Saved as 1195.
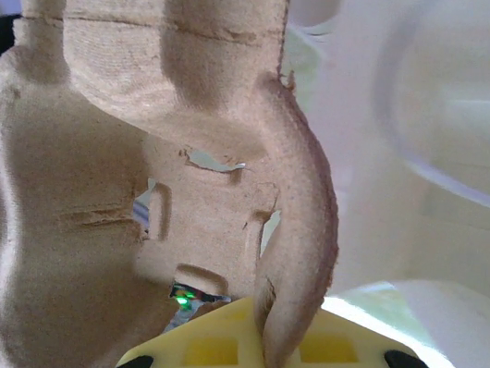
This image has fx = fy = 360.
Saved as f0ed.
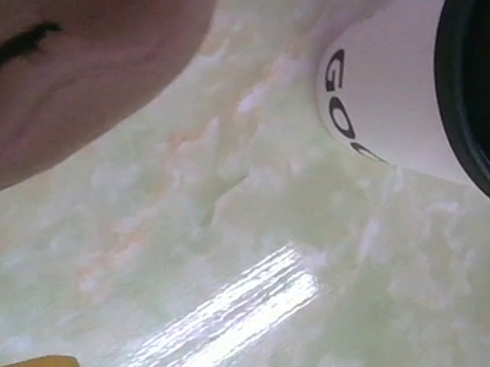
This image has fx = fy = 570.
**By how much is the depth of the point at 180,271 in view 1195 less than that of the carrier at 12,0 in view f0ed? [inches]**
1.5 inches

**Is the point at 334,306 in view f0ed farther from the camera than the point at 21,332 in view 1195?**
Yes

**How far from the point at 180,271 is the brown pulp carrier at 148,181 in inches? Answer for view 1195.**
Around 1.3 inches

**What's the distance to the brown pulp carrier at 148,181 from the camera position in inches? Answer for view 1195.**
Around 4.9 inches

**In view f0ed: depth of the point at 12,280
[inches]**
Around 8.7 inches

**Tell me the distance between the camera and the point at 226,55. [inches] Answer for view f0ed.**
Around 9.5 inches

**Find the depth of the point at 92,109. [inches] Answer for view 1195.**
Around 4.1 inches

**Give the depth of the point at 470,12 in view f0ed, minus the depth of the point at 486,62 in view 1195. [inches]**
-9.1 inches

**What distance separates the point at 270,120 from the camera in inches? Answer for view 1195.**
Around 2.5 inches

